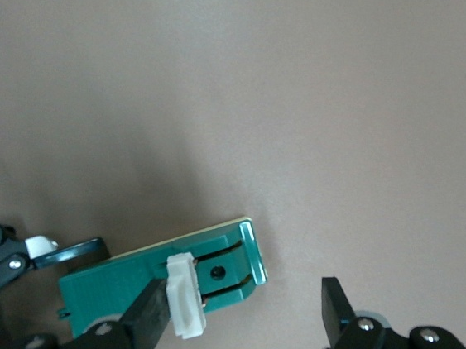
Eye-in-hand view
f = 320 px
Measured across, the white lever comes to 0.014 meters.
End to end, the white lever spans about 0.038 meters.
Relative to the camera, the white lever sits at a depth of 0.144 meters.
